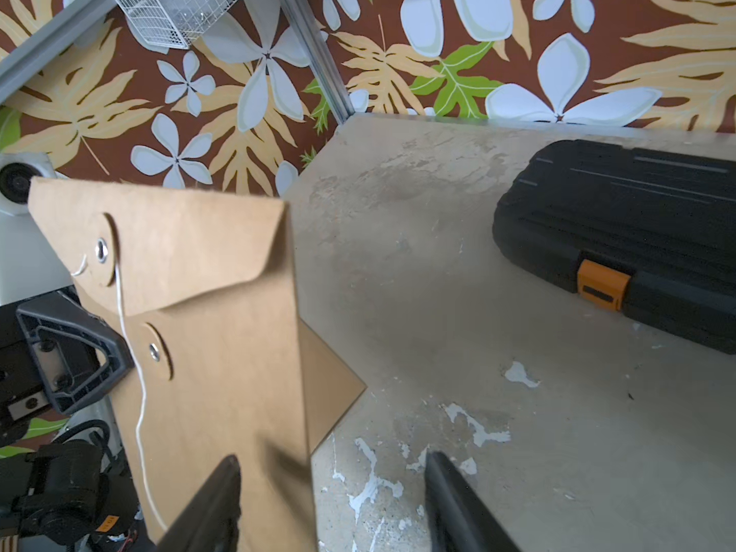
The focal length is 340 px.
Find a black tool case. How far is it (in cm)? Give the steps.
Pixel: (708, 230)
Opposite edges: (651, 326), (675, 154)
Size in the image = sqrt((675 - 651)^2 + (326 - 154)^2) = 174 px
Physical size: about 15.6 cm
Depth = focal length * physical size / size in the image = 340 * 15.6 / 174 = 30.5 cm
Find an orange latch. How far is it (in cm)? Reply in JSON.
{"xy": [603, 283], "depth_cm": 31.4}
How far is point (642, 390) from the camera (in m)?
0.30
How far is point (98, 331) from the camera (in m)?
0.17
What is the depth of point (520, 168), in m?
0.49
